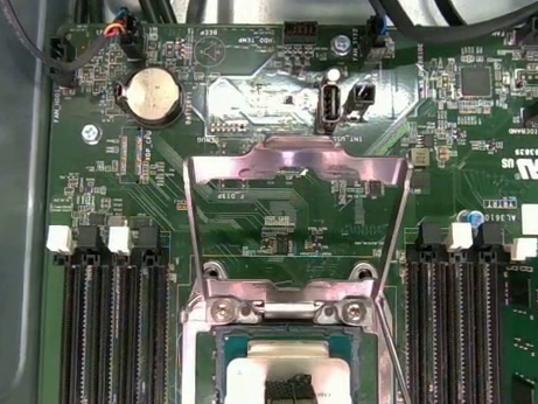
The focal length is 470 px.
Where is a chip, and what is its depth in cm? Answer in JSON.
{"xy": [474, 77], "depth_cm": 17.7}
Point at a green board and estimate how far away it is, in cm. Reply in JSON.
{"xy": [451, 102], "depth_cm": 17.6}
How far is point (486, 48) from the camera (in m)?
0.179
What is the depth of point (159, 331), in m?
0.166
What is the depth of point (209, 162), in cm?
12.2
